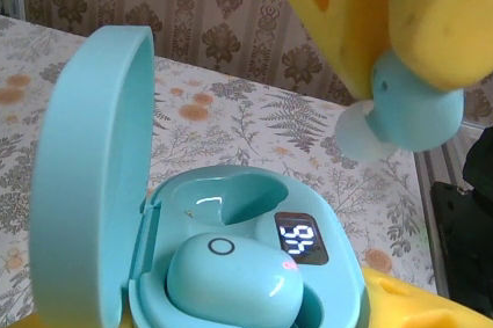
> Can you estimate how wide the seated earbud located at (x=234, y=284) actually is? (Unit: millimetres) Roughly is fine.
13 mm wide.
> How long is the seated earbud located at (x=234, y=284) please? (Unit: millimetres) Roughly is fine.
Roughly 20 mm at its longest.
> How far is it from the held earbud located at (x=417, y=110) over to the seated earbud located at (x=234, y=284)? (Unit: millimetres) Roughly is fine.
About 39 mm apart.
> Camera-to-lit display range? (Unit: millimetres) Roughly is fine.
Close to 83 mm.
